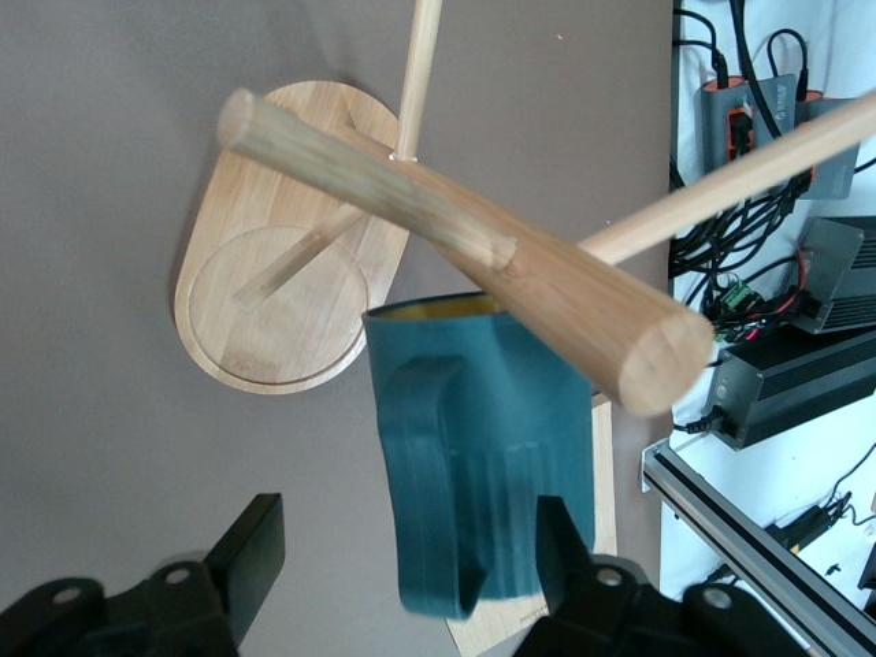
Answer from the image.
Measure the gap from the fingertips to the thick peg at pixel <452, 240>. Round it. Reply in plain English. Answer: The thick peg at pixel <452, 240> is 4 inches away.
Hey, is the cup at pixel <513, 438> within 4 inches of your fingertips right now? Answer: yes
